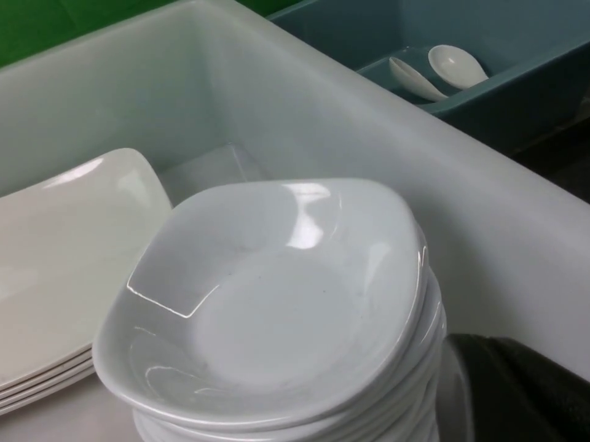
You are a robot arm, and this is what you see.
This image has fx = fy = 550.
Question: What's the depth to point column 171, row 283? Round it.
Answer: 0.24 m

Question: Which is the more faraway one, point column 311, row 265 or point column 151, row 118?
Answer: point column 151, row 118

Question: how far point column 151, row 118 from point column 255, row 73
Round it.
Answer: 0.15 m

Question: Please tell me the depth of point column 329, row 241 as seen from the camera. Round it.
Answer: 0.25 m

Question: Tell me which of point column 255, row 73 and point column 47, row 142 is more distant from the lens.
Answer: point column 47, row 142

